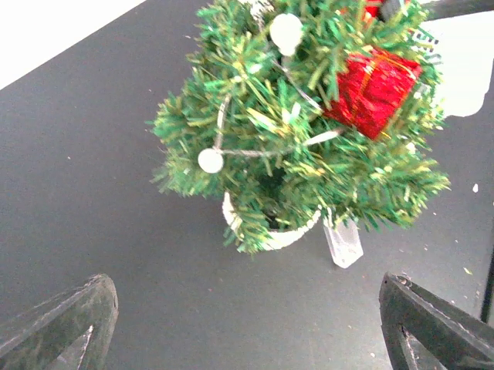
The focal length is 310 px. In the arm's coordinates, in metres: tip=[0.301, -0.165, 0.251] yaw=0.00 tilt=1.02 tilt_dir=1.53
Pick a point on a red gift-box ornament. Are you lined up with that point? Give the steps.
Red gift-box ornament: pixel (374, 89)
Where the gripper would land if lowered straight down: (236, 352)
Gap right in the picture: about 0.061 m
Gap up in the picture: about 0.098 m
Picture right, in the arm's axes = (cos(yaw), sin(yaw)) = (cos(0.00), sin(0.00)) = (1.000, 0.000)
Picture up, in the arm's axes = (-sin(yaw), cos(yaw)) = (0.000, 1.000)
Move = gap right * picture right + gap up * picture up = 0.061 * (1.000, 0.000) + 0.098 * (0.000, 1.000) = (0.061, 0.098) m
Goal = tip + move = (0.301, -0.165) + (0.061, 0.098) = (0.362, -0.067) m
Length of the move = sqrt(0.061^2 + 0.098^2) = 0.115 m
Lined up (within 0.02 m)? 0.115 >= 0.02, so no
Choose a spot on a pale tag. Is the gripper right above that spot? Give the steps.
Pale tag: pixel (341, 245)
Where the gripper would land if lowered straight down: (236, 352)
Gap right in the picture: about 0.123 m
Gap up in the picture: about 0.116 m
Picture right, in the arm's axes = (cos(yaw), sin(yaw)) = (cos(0.00), sin(0.00)) = (1.000, 0.000)
Picture up, in the arm's axes = (-sin(yaw), cos(yaw)) = (0.000, 1.000)
Move = gap right * picture right + gap up * picture up = 0.123 * (1.000, 0.000) + 0.116 * (0.000, 1.000) = (0.123, 0.116) m
Goal = tip + move = (0.301, -0.165) + (0.123, 0.116) = (0.424, -0.049) m
Length of the move = sqrt(0.123^2 + 0.116^2) = 0.169 m
Lined up (within 0.02 m)? 0.169 >= 0.02, so no
